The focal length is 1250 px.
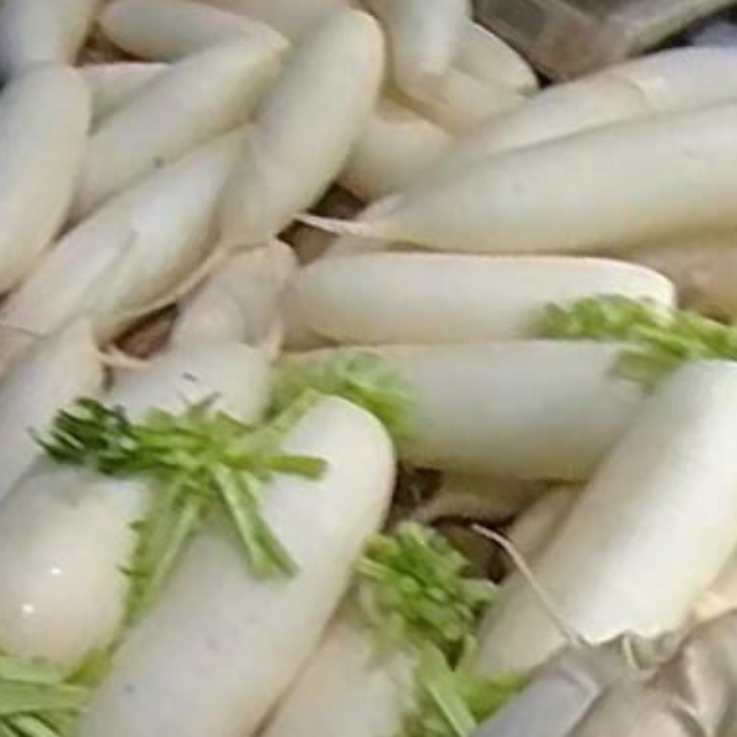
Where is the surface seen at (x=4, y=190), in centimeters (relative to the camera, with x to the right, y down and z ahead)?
(-22.9, -11.2, 78.0)

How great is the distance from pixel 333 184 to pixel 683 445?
376 millimetres

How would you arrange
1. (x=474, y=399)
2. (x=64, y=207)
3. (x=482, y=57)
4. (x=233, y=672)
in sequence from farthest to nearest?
(x=482, y=57), (x=64, y=207), (x=474, y=399), (x=233, y=672)

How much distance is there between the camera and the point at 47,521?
1.726 ft

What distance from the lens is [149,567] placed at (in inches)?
21.20

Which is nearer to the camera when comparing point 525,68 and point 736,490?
point 736,490

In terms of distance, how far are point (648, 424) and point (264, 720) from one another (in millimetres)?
207

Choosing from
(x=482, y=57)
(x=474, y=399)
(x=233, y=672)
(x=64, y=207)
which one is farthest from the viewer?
(x=482, y=57)

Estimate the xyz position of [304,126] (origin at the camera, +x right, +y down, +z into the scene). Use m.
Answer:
(-0.042, -0.159, 0.815)

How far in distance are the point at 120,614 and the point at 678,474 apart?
240 mm

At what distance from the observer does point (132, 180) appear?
84.4 centimetres

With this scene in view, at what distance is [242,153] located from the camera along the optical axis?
0.828m

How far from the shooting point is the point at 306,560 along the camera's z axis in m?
0.546

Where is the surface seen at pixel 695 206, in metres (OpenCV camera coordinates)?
(0.185, -0.092, 0.708)

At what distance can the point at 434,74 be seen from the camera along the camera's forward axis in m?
0.846

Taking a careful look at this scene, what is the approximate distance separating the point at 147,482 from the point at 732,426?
25.1cm

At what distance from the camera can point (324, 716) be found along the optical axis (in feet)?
1.798

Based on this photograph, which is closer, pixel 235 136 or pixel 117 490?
pixel 117 490

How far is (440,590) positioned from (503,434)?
0.093 meters

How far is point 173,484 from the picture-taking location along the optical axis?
0.545m

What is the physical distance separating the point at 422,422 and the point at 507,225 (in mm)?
127

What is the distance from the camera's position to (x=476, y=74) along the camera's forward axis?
0.896 meters

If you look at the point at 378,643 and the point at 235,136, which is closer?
the point at 378,643
